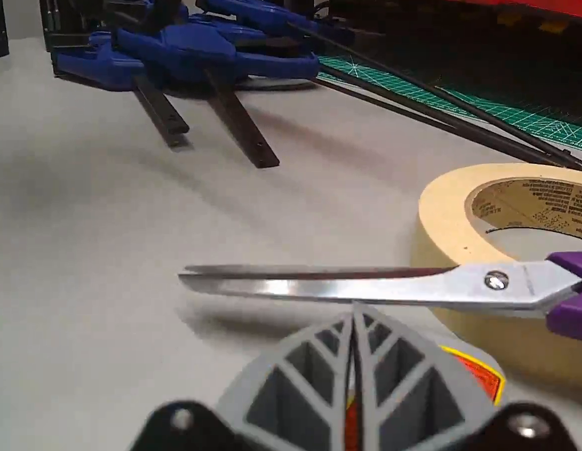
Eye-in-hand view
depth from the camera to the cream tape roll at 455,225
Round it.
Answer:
16 centimeters
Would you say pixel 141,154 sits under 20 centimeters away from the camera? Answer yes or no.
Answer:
No
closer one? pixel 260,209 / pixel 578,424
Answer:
Pixel 578,424
